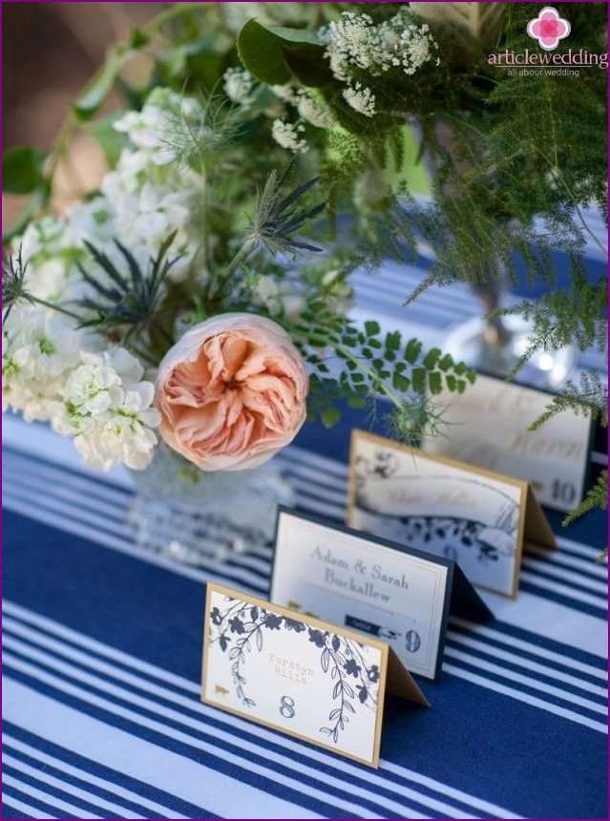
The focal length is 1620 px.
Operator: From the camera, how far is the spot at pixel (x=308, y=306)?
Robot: 85.7 cm, roughly.
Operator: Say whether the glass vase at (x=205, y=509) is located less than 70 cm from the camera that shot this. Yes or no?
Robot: no
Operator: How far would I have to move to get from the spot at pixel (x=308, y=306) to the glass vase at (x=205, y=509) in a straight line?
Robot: Straight line: 15.6 cm.
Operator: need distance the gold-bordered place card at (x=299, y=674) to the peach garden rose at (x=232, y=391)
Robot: 14.1 cm or so.
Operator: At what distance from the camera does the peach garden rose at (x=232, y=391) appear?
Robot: Close to 79.7 cm.
